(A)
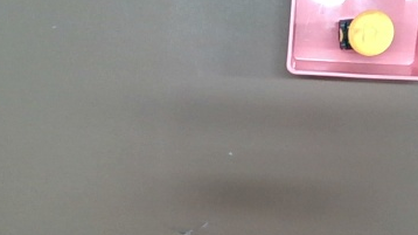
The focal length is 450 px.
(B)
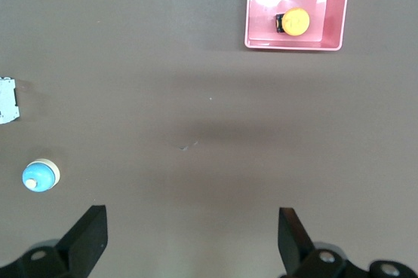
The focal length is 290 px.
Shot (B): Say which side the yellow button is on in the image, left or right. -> right
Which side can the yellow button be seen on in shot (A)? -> right
